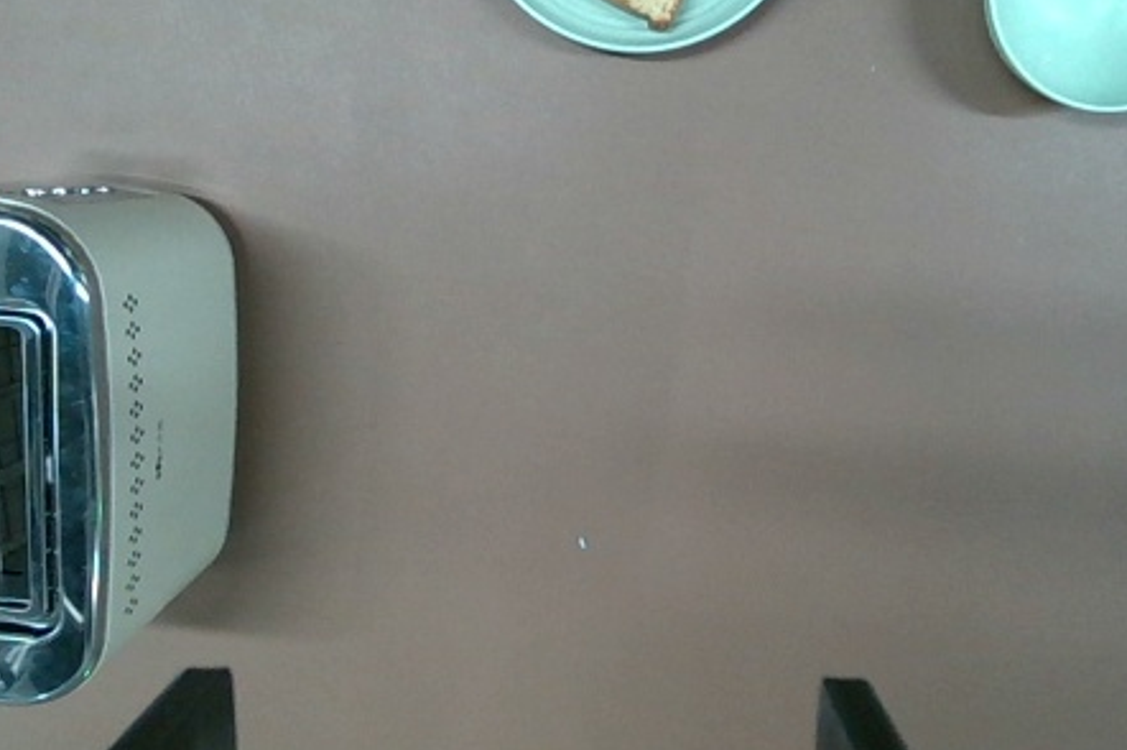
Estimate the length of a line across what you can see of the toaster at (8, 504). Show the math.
Actual span ≈ 25.6 cm
Edges: (8, 187), (8, 702)
Span in pixels = 702 - 187 = 515 px
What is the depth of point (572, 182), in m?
0.60
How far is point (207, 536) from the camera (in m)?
0.60
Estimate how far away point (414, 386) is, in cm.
62.5
